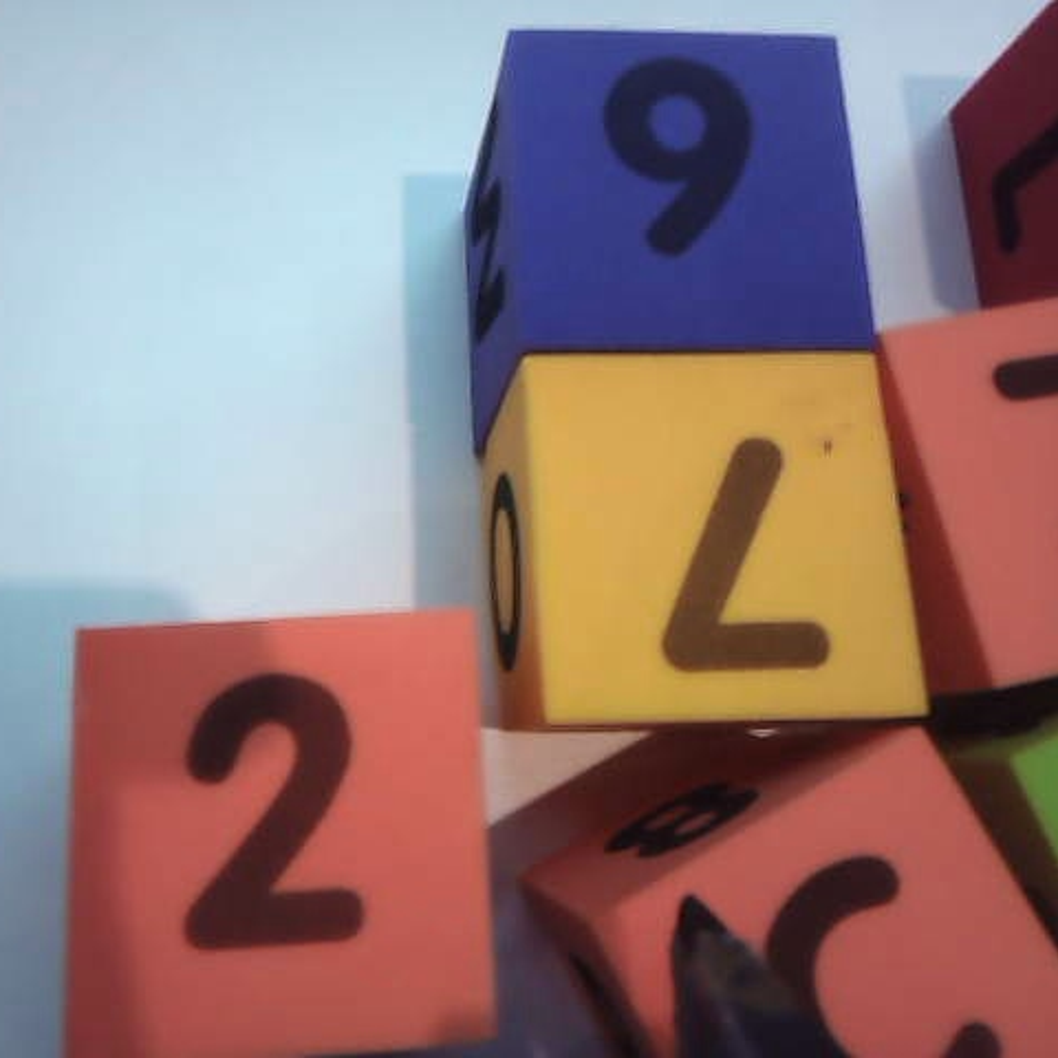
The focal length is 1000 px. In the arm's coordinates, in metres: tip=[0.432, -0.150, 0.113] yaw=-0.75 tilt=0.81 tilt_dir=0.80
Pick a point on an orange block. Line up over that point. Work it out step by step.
Orange block: at (283, 891)
Spot straight below the gripper: (325, 915)
Gap right in the image ≈ -0.005 m
Gap up in the image ≈ 0.002 m
Image right, in the arm's axes = (cos(yaw), sin(yaw)) = (cos(-0.75), sin(-0.75)) = (0.732, -0.682)
Image up, in the arm's axes = (-sin(yaw), cos(yaw)) = (0.682, 0.732)
Move = gap right × image right + gap up × image up = -0.005 × (0.732, -0.682) + 0.002 × (0.682, 0.732) = (-0.002, 0.005) m
New position = tip + move = (0.432, -0.150) + (-0.002, 0.005) = (0.430, -0.145) m
Distance to move = √((-0.002)² + 0.005²) = 0.005 m
Lined up before moving (within 0.02 m)? 0.005 < 0.02, so yes
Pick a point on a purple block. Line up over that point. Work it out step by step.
Purple block: at (664, 199)
Spot straight below the gripper: (325, 915)
Gap right in the image ≈ 0.044 m
Gap up in the image ≈ 0.097 m
Image right, in the arm's axes = (cos(yaw), sin(yaw)) = (cos(-0.75), sin(-0.75)) = (0.732, -0.682)
Image up, in the arm's axes = (-sin(yaw), cos(yaw)) = (0.682, 0.732)
Move = gap right × image right + gap up × image up = 0.044 × (0.732, -0.682) + 0.097 × (0.682, 0.732) = (0.098, 0.041) m
New position = tip + move = (0.432, -0.150) + (0.098, 0.041) = (0.530, -0.109) m
Distance to move = √(0.098² + 0.041²) = 0.106 m
Lined up before moving (within 0.02 m)? 0.106 ≥ 0.02, so no
